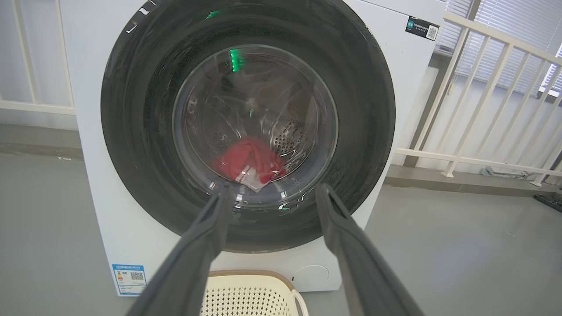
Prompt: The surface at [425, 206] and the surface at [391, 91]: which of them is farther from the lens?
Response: surface at [425, 206]

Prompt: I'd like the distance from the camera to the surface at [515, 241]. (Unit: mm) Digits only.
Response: 960

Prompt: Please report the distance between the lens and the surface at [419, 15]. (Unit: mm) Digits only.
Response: 350

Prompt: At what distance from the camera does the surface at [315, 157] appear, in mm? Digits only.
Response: 439

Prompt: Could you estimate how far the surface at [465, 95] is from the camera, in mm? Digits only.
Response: 1153

